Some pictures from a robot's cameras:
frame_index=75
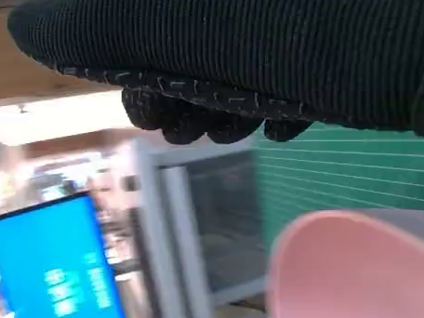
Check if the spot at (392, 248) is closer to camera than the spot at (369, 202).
Yes
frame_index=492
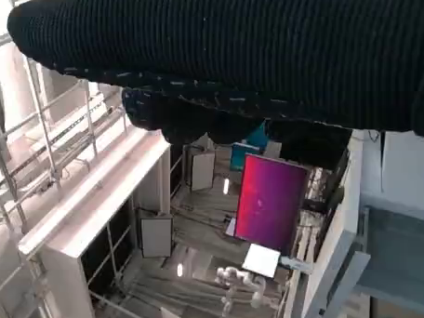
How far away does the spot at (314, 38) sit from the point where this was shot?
6.1 cm
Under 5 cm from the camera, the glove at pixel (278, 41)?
No
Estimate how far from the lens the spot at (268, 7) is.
6.2 cm
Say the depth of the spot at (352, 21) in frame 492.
5.9 cm
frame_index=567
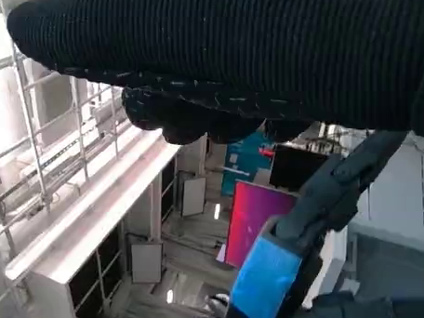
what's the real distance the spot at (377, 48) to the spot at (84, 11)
5.8 cm
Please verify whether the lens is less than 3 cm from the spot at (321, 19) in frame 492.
No
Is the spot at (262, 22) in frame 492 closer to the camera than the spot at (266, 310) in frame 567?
Yes
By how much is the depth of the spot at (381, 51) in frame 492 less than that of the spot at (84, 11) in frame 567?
2.1 cm
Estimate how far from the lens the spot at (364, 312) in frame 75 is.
20.0 cm
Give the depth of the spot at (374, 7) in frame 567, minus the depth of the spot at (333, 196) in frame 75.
-25.4 cm
